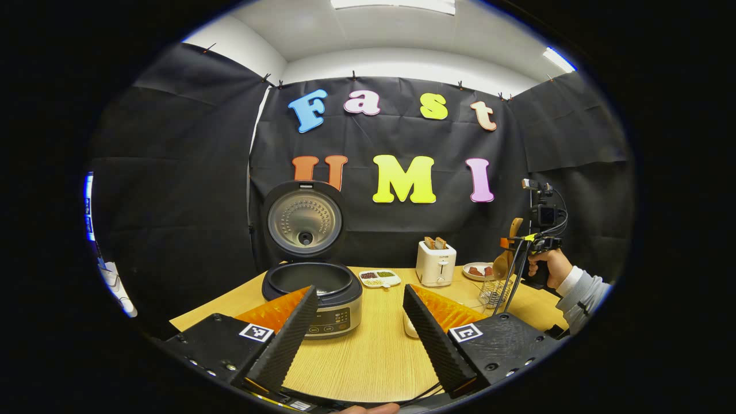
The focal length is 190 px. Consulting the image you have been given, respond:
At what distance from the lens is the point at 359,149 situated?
0.950 metres

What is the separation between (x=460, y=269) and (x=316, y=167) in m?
0.933

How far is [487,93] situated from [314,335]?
1.621 metres

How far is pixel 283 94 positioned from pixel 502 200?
62.81 inches

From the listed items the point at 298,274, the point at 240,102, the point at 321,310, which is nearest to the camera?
the point at 321,310

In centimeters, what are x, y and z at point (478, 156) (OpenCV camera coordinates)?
(63.2, -33.3, 86.2)

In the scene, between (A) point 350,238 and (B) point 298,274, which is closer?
(B) point 298,274

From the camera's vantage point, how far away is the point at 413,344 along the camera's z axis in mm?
281

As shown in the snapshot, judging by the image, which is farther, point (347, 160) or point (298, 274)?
point (347, 160)

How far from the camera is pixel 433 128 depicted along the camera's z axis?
0.916m

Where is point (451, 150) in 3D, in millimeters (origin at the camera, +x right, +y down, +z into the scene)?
(477, -364, 909)

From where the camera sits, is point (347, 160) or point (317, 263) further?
point (347, 160)

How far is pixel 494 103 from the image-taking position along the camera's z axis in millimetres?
807

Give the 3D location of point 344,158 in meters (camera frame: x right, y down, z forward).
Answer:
(-0.117, -0.300, 0.953)

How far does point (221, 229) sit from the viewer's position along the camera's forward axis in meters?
0.757

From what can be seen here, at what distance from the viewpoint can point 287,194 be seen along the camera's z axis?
0.423m

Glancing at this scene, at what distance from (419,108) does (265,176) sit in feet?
3.347

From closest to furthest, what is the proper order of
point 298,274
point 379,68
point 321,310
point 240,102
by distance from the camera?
point 321,310 < point 298,274 < point 240,102 < point 379,68

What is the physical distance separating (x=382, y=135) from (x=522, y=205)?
3.047ft

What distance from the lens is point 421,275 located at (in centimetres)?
63.4

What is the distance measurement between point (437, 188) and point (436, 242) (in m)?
0.392

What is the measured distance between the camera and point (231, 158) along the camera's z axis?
2.610 ft

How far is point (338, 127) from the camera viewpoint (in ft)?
3.123
